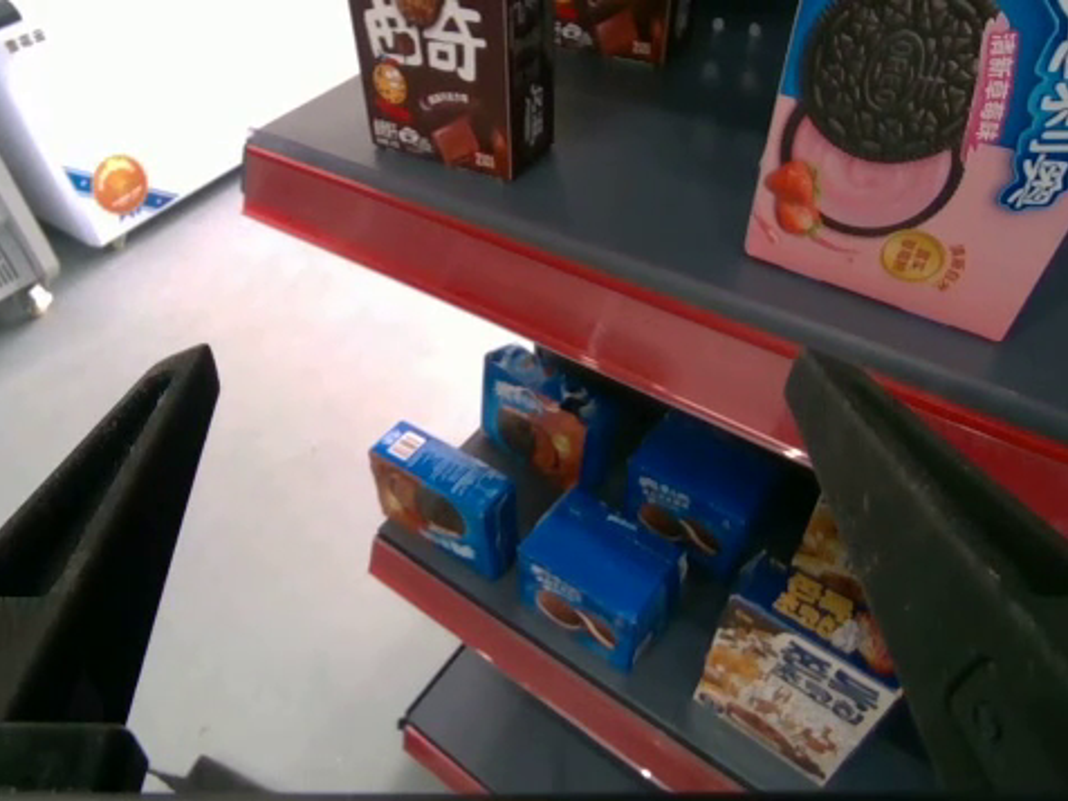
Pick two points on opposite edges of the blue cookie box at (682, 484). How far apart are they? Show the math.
Physical size ≈ 11.3 cm
Endpoints: (631, 459), (757, 522)
Size in pixels = sqrt((757 - 631)^2 + (522 - 459)^2) = 141 px
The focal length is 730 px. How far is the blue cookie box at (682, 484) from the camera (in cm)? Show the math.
Distance from the camera = focal length * physical size / size in pixels = 730 * 11.3 / 141 = 58.5 cm
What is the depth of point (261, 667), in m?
1.158
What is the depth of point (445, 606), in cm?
68.2
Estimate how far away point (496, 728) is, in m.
0.903
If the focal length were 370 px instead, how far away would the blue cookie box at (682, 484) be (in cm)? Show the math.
Distance from the camera = focal length * physical size / size in pixels = 370 * 11.3 / 141 = 29.7 cm
